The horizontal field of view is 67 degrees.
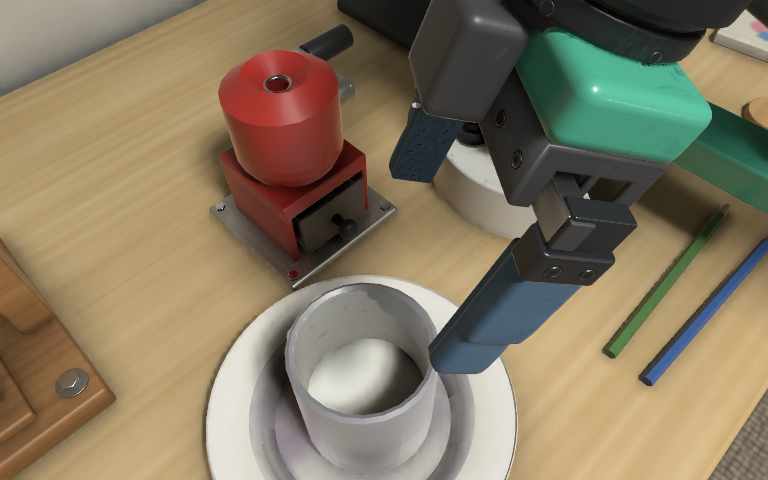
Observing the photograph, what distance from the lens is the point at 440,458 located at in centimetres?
31.4

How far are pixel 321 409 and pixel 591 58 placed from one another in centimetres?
18.4

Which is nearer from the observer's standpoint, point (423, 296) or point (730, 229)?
point (423, 296)

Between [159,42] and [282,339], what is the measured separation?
368mm

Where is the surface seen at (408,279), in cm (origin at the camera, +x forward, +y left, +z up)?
(39.1, -1.7, -2.7)

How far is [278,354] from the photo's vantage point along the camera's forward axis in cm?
34.2

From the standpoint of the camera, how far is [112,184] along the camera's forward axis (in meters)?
0.45

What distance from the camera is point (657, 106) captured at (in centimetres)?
12.0

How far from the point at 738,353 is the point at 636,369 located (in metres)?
0.07

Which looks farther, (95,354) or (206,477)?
(95,354)

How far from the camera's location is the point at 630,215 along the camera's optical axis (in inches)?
5.26

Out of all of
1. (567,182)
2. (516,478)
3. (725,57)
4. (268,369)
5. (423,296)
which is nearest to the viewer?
(567,182)

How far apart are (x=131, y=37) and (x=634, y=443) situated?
0.56m

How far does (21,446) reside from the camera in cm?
30.9

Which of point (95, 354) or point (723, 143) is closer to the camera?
point (723, 143)

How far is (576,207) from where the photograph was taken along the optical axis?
0.422ft

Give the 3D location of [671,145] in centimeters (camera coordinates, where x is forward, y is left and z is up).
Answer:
(12.9, -6.4, 2.1)

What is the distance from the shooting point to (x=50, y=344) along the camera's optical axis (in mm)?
346

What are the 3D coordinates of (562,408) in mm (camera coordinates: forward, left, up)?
(335, -104, -98)

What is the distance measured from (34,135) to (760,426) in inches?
52.65

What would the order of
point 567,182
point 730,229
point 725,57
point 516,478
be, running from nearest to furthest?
point 567,182, point 516,478, point 730,229, point 725,57

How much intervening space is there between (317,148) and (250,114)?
4.4 centimetres

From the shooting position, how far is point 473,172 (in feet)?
1.27
